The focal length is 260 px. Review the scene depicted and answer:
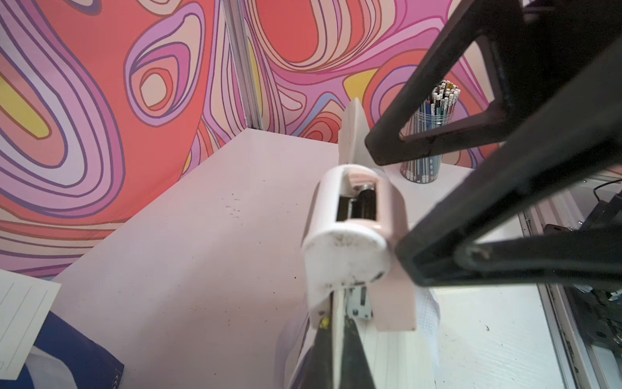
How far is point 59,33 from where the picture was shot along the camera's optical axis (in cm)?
41.3

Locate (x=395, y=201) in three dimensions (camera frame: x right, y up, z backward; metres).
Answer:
(0.032, -0.002, -0.097)

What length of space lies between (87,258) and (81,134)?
0.192 metres

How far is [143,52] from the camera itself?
521 millimetres

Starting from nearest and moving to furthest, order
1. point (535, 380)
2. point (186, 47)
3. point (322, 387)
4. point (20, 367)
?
1. point (322, 387)
2. point (20, 367)
3. point (535, 380)
4. point (186, 47)

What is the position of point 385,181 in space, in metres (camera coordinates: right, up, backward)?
(0.029, 0.005, -0.101)

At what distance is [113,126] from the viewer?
1.648 feet

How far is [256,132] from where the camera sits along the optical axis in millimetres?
789

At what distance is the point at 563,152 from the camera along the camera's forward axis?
49 millimetres

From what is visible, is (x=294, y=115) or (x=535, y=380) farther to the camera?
(x=294, y=115)

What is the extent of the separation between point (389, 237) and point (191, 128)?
66.2 centimetres

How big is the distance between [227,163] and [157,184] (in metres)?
0.155

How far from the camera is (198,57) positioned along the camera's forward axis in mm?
627

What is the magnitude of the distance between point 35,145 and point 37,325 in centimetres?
32.2

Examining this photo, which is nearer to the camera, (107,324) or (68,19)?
(107,324)

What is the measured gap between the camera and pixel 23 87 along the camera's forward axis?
0.393 meters

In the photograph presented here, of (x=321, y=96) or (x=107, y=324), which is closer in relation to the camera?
(x=107, y=324)

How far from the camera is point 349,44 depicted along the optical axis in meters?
0.606

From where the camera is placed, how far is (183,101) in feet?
2.021

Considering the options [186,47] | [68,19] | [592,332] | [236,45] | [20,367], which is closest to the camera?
[20,367]

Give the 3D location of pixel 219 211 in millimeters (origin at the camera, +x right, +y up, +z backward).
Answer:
(-178, -31, -541)

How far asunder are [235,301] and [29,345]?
214 millimetres

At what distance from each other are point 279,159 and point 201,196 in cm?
19.6
